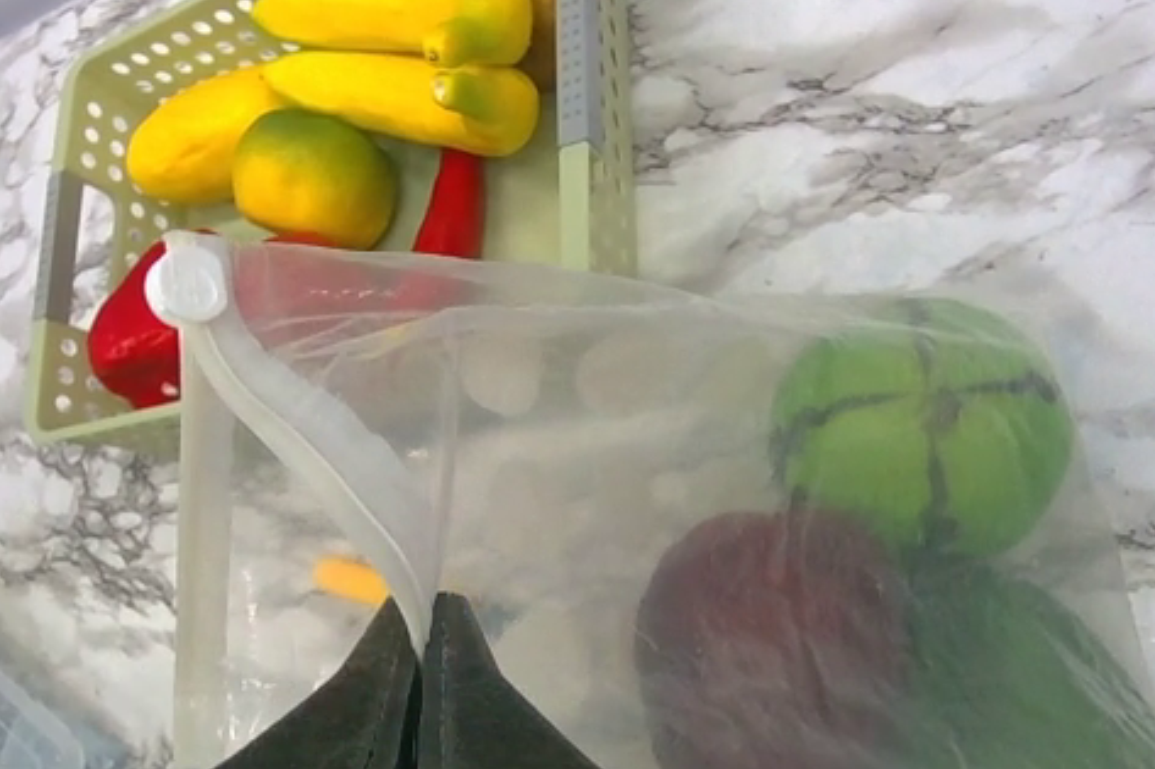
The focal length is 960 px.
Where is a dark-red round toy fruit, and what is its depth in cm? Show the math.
Position in the image: (782, 621)
Endpoints: (636, 643), (907, 643)
Apparent size = 907 - 636 = 271 px
Real size ~ 9.0 cm
Depth = focal length * real size / apparent size = 960 * 9.0 / 271 = 31.9 cm
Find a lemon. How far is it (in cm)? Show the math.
Position in the image: (196, 137)
Endpoints: (158, 199), (244, 66)
Apparent size = sqrt((244 - 158)**2 + (199 - 66)**2) = 158 px
Real size ~ 8.2 cm
Depth = focal length * real size / apparent size = 960 * 8.2 / 158 = 49.8 cm
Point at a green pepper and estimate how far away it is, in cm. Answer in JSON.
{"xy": [1063, 765], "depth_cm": 28.9}
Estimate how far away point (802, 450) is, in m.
0.346
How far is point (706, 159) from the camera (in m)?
0.389
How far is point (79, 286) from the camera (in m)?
0.595
